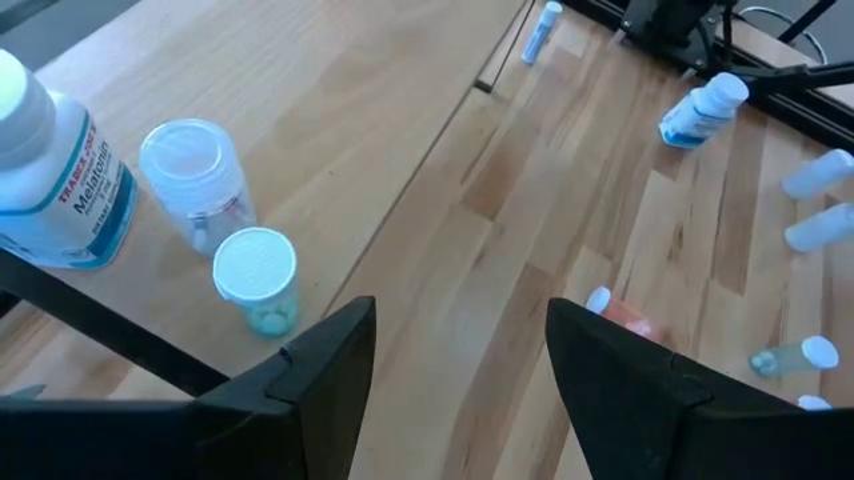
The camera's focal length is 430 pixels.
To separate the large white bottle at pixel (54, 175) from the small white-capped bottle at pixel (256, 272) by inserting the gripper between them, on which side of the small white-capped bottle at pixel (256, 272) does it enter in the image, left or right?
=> left
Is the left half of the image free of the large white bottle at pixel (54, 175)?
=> no
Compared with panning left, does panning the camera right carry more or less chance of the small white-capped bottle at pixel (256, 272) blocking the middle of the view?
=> less
